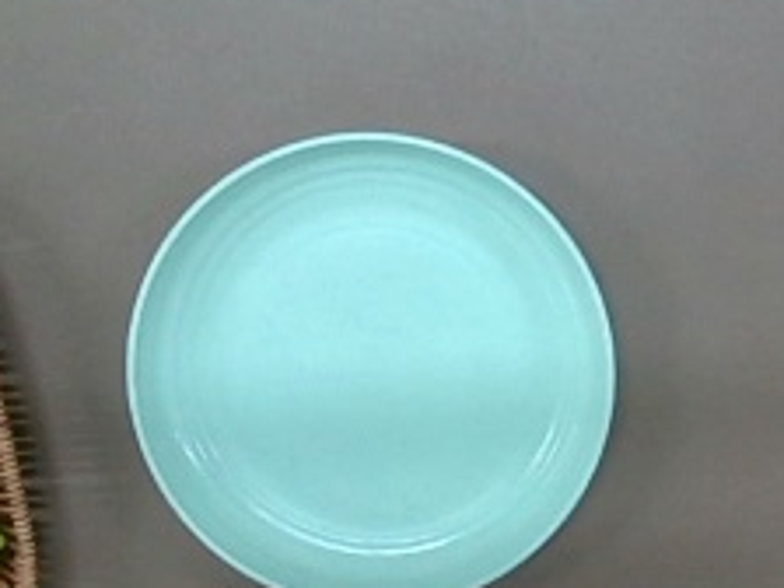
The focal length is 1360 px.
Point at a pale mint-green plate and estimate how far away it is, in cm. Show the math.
Position in the image: (372, 376)
Opposite edges: (131, 372), (614, 372)
Apparent size = 614 − 131 = 483 px
Actual size ≈ 19.6 cm
Distance = focal length × actual size / apparent size = 1360 × 19.6 / 483 = 55.2 cm
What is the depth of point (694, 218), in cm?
56.5
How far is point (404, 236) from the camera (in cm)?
56.1
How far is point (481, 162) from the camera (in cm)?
53.5
